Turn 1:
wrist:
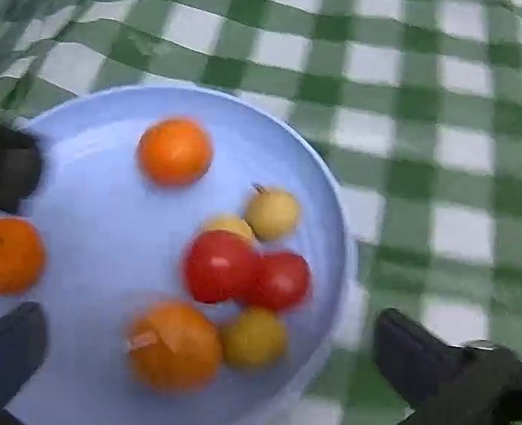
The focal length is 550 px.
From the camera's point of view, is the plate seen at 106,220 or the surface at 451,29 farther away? the surface at 451,29
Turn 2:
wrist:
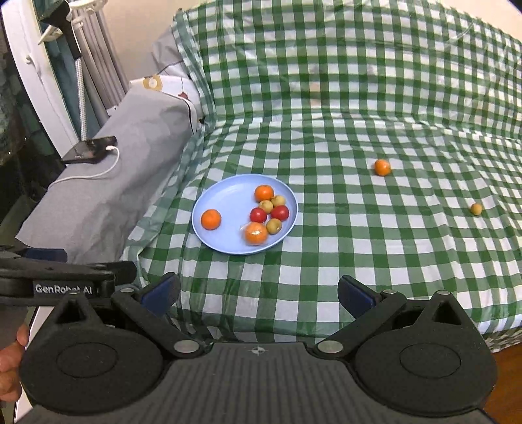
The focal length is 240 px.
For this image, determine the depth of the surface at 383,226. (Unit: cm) ~40.2 cm
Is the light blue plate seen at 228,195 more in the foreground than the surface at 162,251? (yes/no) no
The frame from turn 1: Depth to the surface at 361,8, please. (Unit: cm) ~36.1 cm
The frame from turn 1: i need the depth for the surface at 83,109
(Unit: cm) ~28.5 cm
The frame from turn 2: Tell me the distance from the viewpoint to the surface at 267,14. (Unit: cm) ~52.4 cm
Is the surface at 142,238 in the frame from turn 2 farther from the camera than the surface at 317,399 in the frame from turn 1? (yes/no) yes
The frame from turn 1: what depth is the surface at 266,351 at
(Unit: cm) ~21.5 cm
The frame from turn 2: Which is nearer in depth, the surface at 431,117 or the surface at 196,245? the surface at 196,245
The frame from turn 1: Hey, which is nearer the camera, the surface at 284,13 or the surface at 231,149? the surface at 231,149
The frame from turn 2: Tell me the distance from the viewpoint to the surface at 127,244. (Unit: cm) ~39.3 cm
